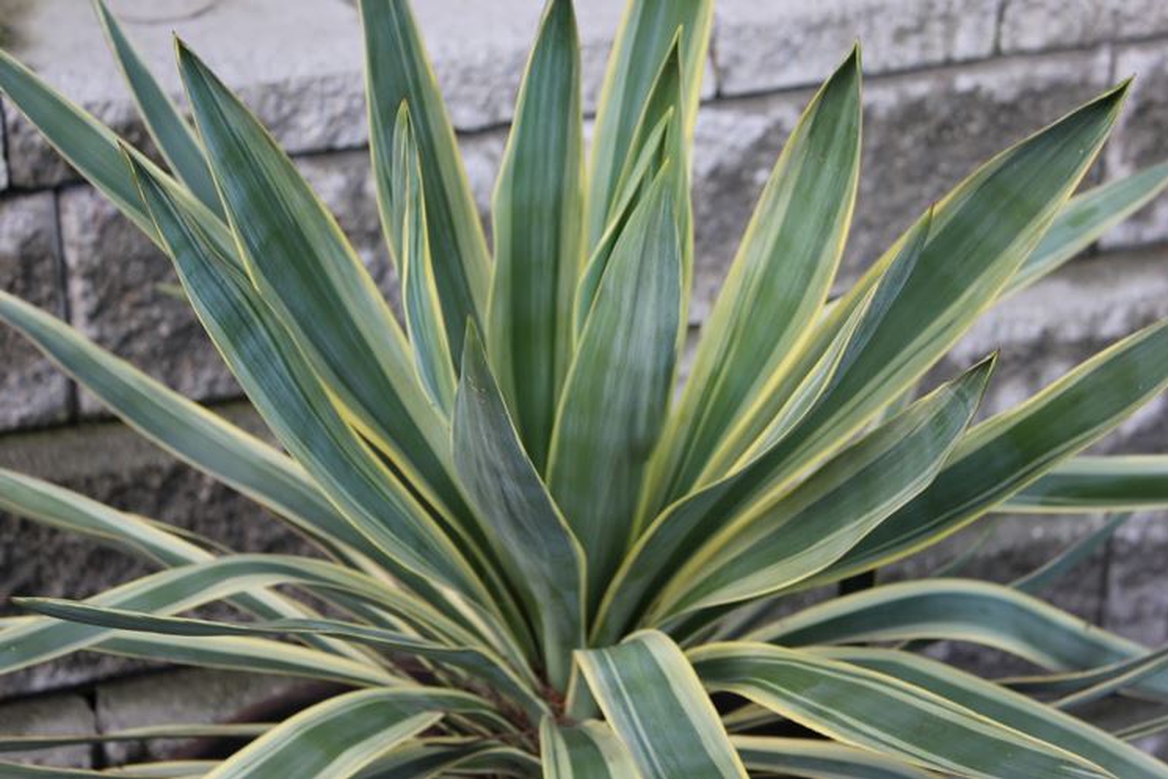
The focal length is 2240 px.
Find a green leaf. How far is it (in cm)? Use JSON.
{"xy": [301, 626], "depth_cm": 124.8}
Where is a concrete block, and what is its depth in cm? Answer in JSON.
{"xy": [134, 300], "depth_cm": 180.6}
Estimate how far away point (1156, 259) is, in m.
2.117
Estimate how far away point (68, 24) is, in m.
1.778
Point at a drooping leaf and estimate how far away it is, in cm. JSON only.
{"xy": [828, 503], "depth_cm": 137.5}
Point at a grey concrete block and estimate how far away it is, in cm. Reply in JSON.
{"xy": [894, 148], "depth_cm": 195.4}
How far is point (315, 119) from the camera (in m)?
1.785
